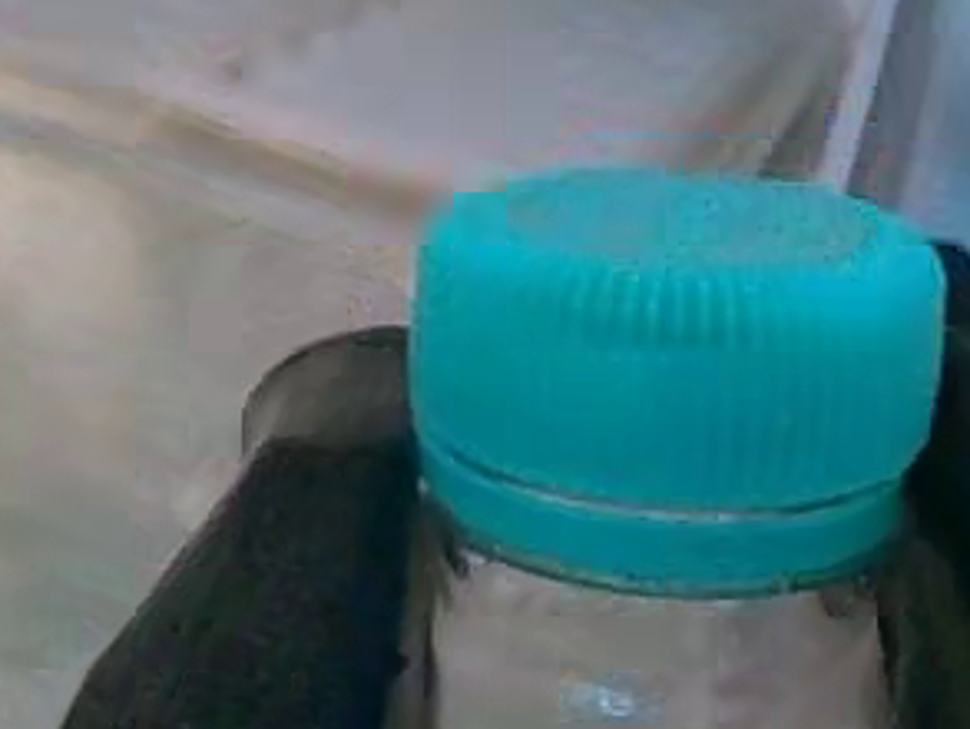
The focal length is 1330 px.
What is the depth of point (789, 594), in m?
0.073
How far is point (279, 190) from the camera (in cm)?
33.1
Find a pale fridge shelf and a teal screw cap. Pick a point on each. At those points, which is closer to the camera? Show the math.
Pale fridge shelf: at (226, 34), depth ≈ 34.1 cm
Teal screw cap: at (667, 502), depth ≈ 6.8 cm
Depths: 6.8 < 34.1
Closer: teal screw cap
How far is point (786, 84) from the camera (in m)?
0.420
